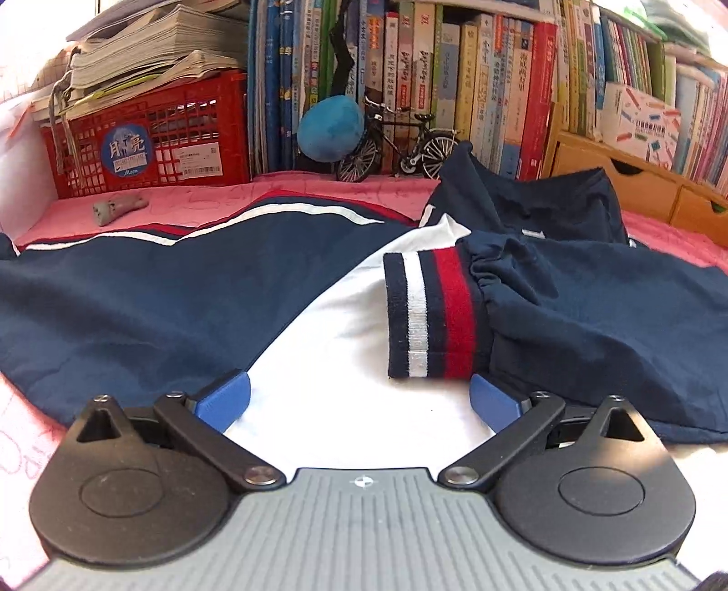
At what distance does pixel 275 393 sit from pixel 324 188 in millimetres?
248

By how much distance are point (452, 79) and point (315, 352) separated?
380 millimetres

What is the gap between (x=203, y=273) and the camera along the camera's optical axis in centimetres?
21.0

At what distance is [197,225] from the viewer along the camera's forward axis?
0.29 metres

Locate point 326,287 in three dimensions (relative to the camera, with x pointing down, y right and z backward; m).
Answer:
(-0.004, -0.020, -0.191)

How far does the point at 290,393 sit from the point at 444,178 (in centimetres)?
20.5

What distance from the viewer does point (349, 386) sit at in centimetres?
15.2

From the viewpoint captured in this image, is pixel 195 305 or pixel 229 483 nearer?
pixel 229 483

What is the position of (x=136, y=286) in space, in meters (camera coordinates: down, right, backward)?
(-0.006, -0.155, -0.197)

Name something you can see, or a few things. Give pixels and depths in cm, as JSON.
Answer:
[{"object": "model bicycle", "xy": [401, 145], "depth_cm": 37.4}, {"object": "red crate", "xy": [150, 140], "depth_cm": 34.0}, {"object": "blue plush", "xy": [330, 129], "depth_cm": 31.5}, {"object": "pink blanket", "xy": [191, 204], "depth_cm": 32.4}]

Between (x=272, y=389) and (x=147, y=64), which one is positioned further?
(x=147, y=64)

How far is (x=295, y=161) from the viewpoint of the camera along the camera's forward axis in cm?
37.5

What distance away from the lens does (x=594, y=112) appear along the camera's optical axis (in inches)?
13.77

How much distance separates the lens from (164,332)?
158 millimetres

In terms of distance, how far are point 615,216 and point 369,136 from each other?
27.0 cm

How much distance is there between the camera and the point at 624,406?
7.1cm

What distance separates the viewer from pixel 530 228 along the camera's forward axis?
0.931 ft

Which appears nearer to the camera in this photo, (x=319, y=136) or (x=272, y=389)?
(x=272, y=389)
